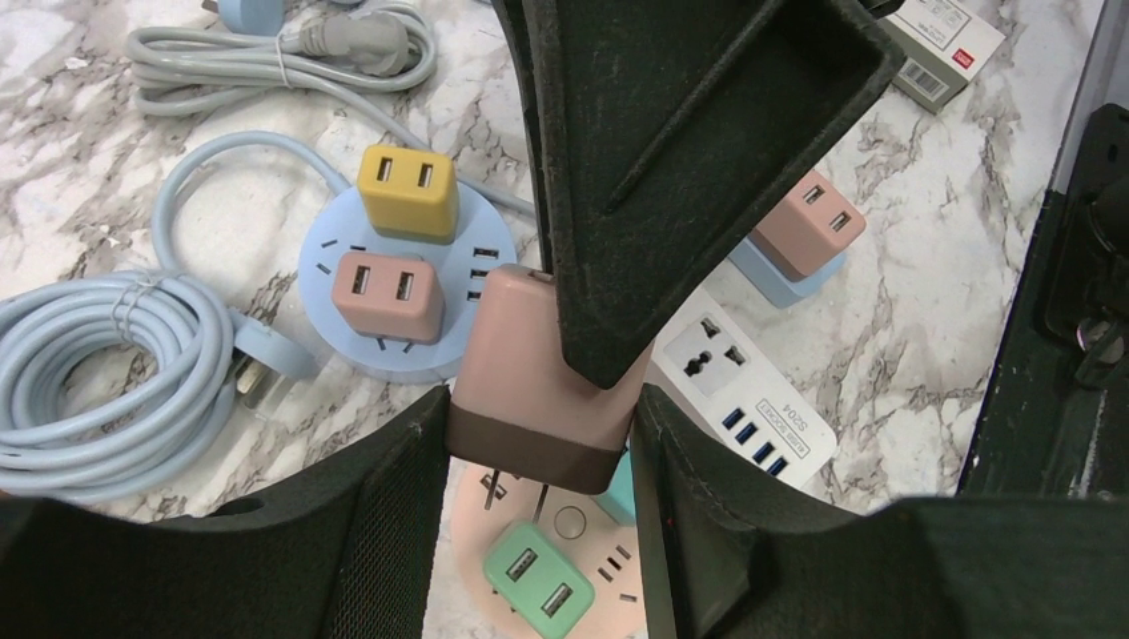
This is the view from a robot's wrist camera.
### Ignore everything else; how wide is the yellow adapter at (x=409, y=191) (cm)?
4.3 centimeters or so.

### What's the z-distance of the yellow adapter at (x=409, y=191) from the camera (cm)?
Depth: 25.1 centimeters.

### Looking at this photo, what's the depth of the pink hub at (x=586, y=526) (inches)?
10.3 inches or so.

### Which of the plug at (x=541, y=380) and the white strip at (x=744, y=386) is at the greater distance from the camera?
The farther one is the white strip.

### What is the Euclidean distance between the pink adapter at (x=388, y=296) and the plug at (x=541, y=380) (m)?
Looks like 0.131 meters.

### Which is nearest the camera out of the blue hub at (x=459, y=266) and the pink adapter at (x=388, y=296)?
The closer one is the pink adapter.

